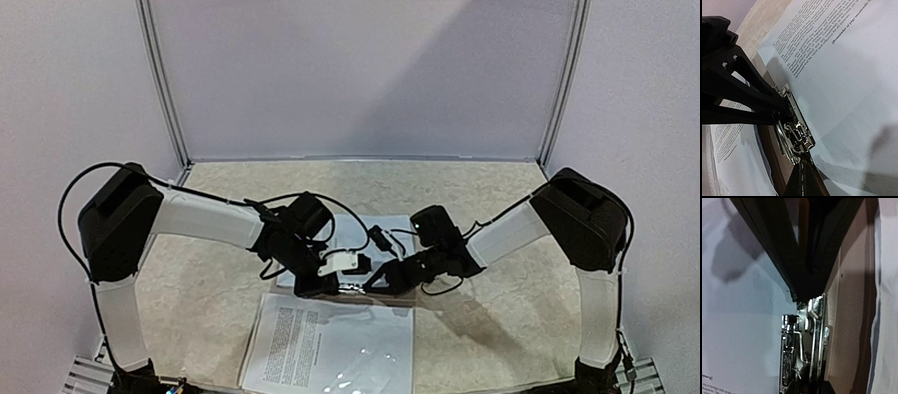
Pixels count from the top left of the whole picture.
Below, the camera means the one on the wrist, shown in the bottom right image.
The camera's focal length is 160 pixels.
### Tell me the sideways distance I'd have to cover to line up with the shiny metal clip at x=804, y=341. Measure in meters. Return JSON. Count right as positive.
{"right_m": -0.004}

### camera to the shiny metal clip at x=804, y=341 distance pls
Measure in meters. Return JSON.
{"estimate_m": 0.092}

